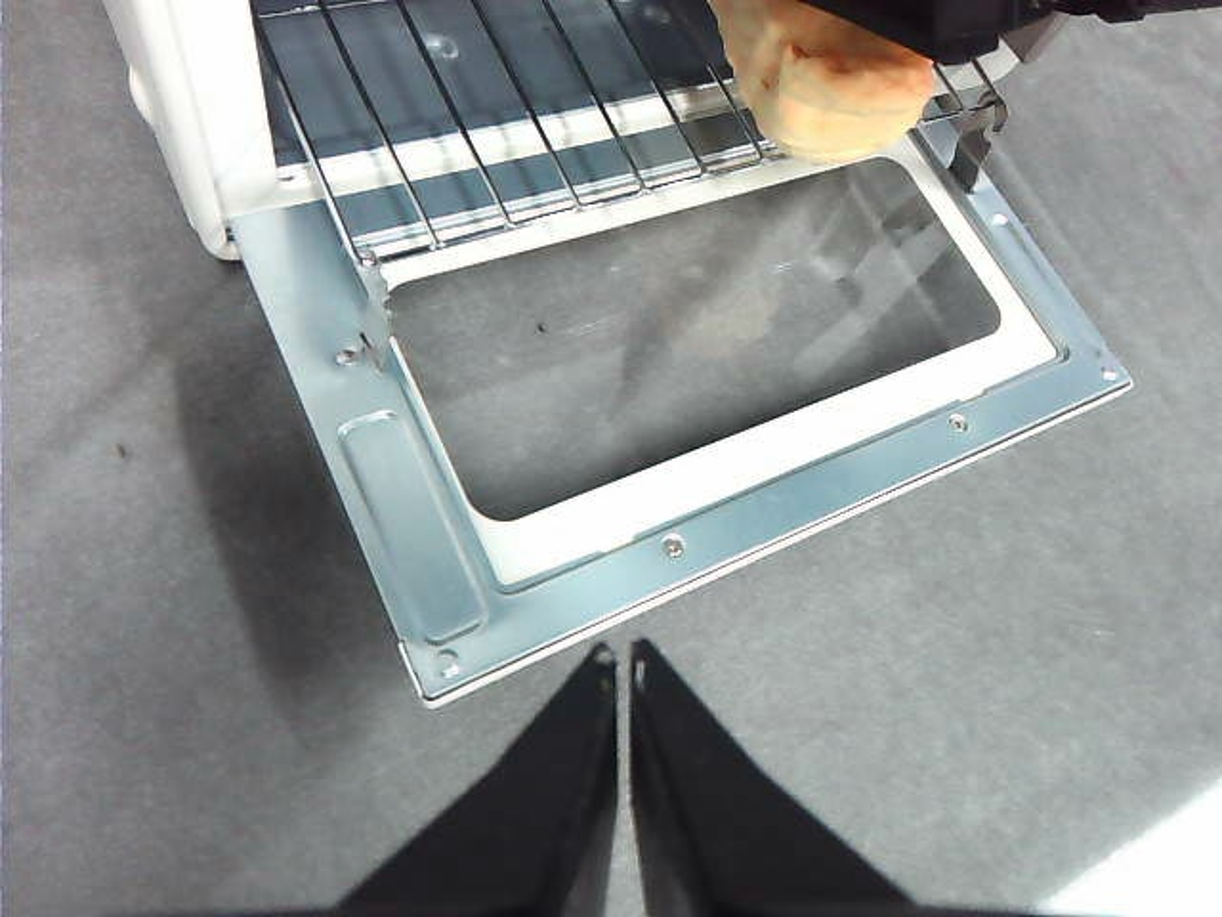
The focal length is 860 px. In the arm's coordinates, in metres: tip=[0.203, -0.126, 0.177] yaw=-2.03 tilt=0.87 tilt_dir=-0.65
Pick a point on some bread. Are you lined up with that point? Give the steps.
Bread: at (833, 90)
Where the gripper would land, going straight down: (516, 781)
Gap right in the image ≈ 0.071 m
Gap up in the image ≈ 0.181 m
Image right, in the arm's axes = (cos(yaw), sin(yaw)) = (cos(-2.03), sin(-2.03)) = (-0.443, -0.896)
Image up, in the arm's axes = (-sin(yaw), cos(yaw)) = (0.896, -0.443)
Move = gap right × image right + gap up × image up = 0.071 × (-0.443, -0.896) + 0.181 × (0.896, -0.443) = (0.131, -0.144) m
Goal = tip + move = (0.203, -0.126) + (0.131, -0.144) = (0.334, -0.270) m
Length of the move = √(0.131² + (-0.144)²) = 0.195 m
Lined up (within 0.02 m)? 0.195 ≥ 0.02, so no
